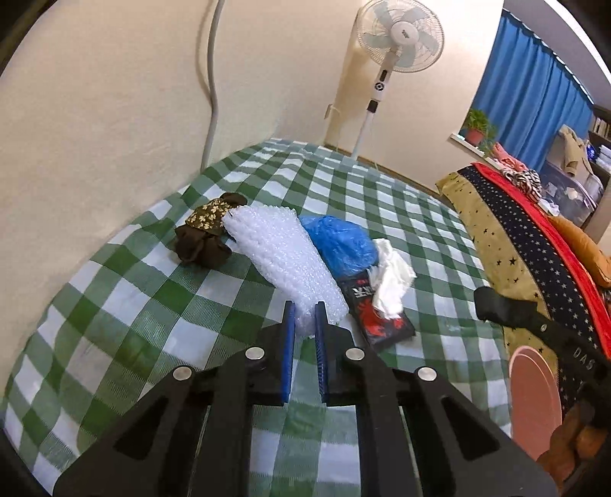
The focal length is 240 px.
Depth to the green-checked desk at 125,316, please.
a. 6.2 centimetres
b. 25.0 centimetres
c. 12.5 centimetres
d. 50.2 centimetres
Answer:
c
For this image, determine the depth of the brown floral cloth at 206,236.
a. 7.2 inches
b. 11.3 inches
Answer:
a
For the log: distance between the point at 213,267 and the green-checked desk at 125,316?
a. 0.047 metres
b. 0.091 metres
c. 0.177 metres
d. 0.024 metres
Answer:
b
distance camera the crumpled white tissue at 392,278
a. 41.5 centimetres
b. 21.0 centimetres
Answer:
b
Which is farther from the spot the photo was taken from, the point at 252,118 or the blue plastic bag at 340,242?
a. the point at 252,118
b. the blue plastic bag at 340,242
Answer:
a
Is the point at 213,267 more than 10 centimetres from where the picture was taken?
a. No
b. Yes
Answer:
b
